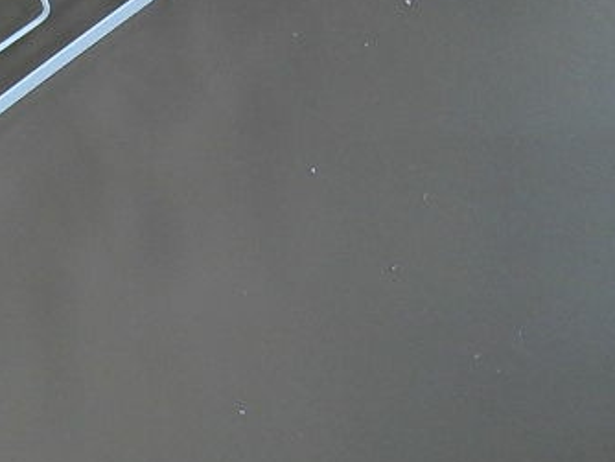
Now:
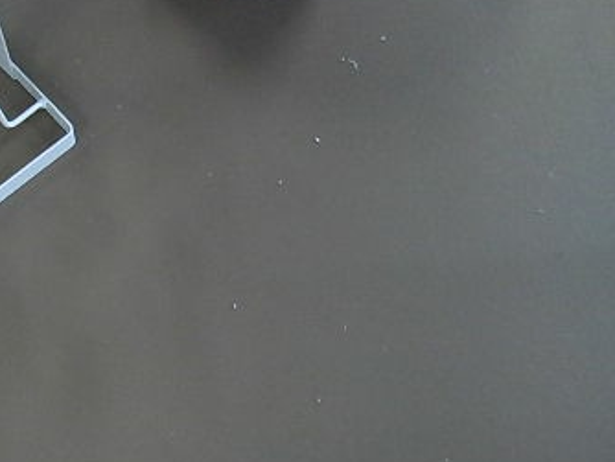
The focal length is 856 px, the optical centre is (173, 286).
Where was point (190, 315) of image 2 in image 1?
[267, 177]
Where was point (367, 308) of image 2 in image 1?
[448, 177]
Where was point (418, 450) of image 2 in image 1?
[490, 321]
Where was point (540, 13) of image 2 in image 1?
out of view
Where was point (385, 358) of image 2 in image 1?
[463, 228]
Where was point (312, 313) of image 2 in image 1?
[391, 180]
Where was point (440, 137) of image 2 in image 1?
[538, 4]
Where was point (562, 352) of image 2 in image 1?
out of view
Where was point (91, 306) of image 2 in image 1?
[167, 163]
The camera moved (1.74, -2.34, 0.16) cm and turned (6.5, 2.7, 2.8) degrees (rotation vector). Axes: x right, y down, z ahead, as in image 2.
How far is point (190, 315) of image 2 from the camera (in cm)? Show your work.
In image 1: (267, 177)
Lens distortion: small
Corrected for the turn = (267, 177) rotated by (-6.5, -2.7, -2.8) degrees = (223, 271)
Disparity in y = 271 − 315 = -44 px
Pixels from centre = 271 − 286 = -15 px
Depth = (focal length × move down − pixels from centre × move ahead) / disparity = (856 × (-2.34) − (-15) × 0.16) / (-44) = (-2003.04 − (-2.4)) / (-44) = -2000.64 / (-44) = 45.5 cm
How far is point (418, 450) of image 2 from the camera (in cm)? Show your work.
In image 1: (490, 321)
Lens distortion: small
Corrected for the turn = (490, 321) rotated by (-6.5, -2.7, -2.8) degrees = (451, 403)
Disparity in y = 403 − 450 = -47 px
Pixels from centre = 403 − 286 = 117 px
Depth = (focal length × move down − pixels from centre × move ahead) / disparity = (856 × (-2.34) − 117 × 0.16) / (-47) = (-2003.04 − 18.72) / (-47) = -2021.76 / (-47) = 43.0 cm
